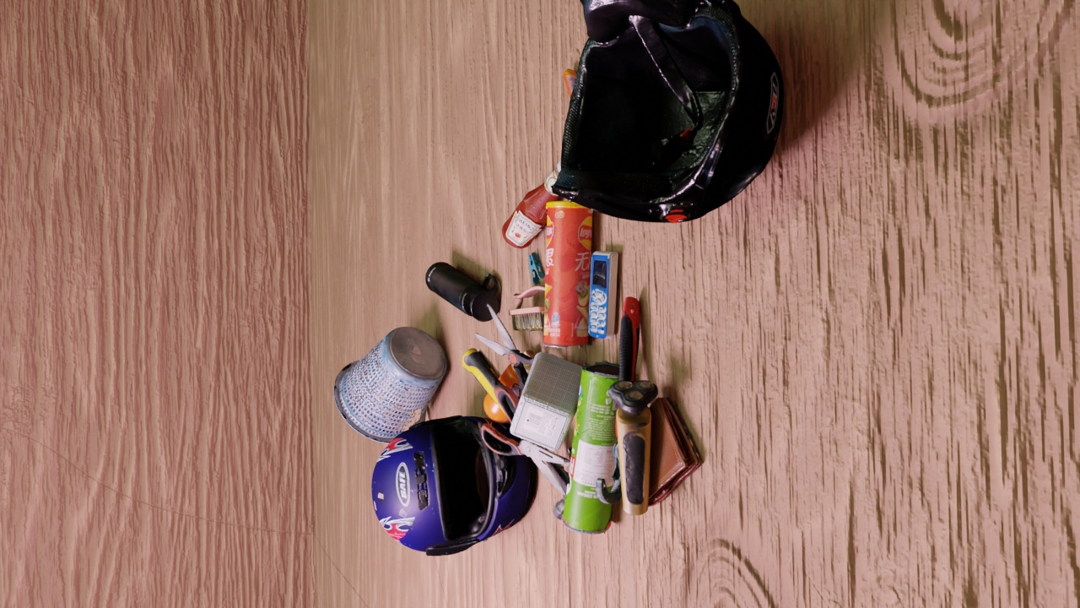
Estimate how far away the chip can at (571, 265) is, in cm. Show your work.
Edge pixels: (567, 200), (566, 346)
Actual span across the view: about 21.8 cm
Span in the image = sqrt((567 - 566)^2 + (346 - 200)^2) = 146 px
Focal length: about 770 px
Depth = focal length * actual span / span in the image = 770 * 21.8 / 146 = 115.0 cm
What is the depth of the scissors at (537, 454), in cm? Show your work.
Edge pixels: (493, 389), (559, 493)
Actual span across the view: about 19.4 cm
Span in the image = sqrt((559 - 493)^2 + (493 - 389)^2) = 123 px
Depth = focal length * actual span / span in the image = 770 * 19.4 / 123 = 121.4 cm
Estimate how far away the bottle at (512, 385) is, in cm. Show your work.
Edge pixels: (527, 350), (499, 422)
Actual span across the view: about 13.5 cm
Span in the image = sqrt((527 - 499)^2 + (422 - 350)^2) = 77 px
Depth = focal length * actual span / span in the image = 770 * 13.5 / 77 = 135.0 cm
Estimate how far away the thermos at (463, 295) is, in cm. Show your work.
Edge pixels: (425, 282), (500, 301)
Actual span across the view: about 15.4 cm
Span in the image = sqrt((500 - 425)^2 + (301 - 282)^2) = 77 px
Depth = focal length * actual span / span in the image = 770 * 15.4 / 77 = 154.0 cm
